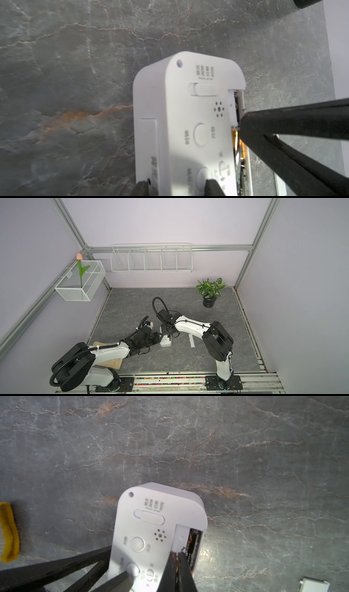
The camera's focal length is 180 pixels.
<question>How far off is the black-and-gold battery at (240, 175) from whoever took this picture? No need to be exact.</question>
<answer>12 cm or so.</answer>
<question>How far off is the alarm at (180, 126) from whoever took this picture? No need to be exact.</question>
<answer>9 cm or so.</answer>
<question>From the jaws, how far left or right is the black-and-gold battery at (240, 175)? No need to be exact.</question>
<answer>Roughly 5 cm right for the black-and-gold battery at (240, 175).</answer>
